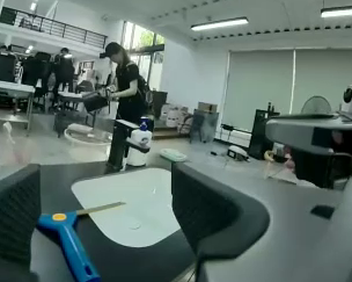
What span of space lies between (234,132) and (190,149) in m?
1.725

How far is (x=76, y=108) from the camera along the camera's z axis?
3404mm

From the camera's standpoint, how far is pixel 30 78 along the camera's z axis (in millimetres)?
2334

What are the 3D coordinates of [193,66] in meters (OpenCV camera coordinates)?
(0.686, -2.342, 5.585)

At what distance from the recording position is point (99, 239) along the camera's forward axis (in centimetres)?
37.5

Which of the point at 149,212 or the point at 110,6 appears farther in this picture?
the point at 110,6

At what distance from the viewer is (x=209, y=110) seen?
547.0 centimetres

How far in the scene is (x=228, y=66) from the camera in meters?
5.291

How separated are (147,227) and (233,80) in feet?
18.348

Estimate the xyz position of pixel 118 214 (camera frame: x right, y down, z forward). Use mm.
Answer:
(-144, 210, 488)

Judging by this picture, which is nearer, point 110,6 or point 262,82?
point 110,6

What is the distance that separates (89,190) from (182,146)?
391.6 cm

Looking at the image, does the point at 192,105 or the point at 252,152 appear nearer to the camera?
the point at 252,152

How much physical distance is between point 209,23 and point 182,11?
688mm

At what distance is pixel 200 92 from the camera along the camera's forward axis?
18.631 feet

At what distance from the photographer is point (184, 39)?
5008mm

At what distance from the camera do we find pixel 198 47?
5391 millimetres
